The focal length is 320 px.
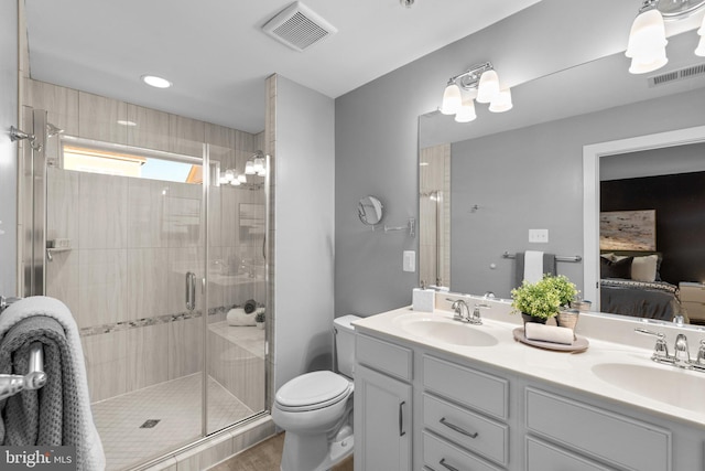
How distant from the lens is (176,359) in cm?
231

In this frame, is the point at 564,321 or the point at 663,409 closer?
the point at 663,409

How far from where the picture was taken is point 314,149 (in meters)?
2.38

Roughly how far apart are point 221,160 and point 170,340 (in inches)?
52.8

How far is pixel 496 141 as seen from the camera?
64.9 inches

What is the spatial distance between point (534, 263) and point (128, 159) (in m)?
2.39

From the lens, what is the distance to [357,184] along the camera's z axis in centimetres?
232

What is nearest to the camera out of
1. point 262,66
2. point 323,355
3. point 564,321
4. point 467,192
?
point 564,321

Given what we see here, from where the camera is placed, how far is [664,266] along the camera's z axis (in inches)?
48.1

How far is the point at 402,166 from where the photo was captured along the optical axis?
81.0 inches

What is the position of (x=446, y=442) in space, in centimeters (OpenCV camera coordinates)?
(36, 80, 122)

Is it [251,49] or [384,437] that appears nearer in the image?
[384,437]

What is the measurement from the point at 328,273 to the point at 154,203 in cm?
129

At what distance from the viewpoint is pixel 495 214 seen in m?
1.64

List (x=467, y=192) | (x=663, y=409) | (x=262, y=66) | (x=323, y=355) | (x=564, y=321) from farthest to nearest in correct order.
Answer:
1. (x=323, y=355)
2. (x=262, y=66)
3. (x=467, y=192)
4. (x=564, y=321)
5. (x=663, y=409)

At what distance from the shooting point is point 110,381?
215cm

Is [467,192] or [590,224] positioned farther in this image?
[467,192]

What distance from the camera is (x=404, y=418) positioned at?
1.36 meters

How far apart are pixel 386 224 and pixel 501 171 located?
793 mm

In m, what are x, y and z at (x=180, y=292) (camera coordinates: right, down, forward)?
(-1.18, 0.39, 2.17)

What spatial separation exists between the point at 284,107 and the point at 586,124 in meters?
1.74

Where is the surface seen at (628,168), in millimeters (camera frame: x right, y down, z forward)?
(1124, -274, 1288)

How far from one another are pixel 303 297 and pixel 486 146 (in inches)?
60.6
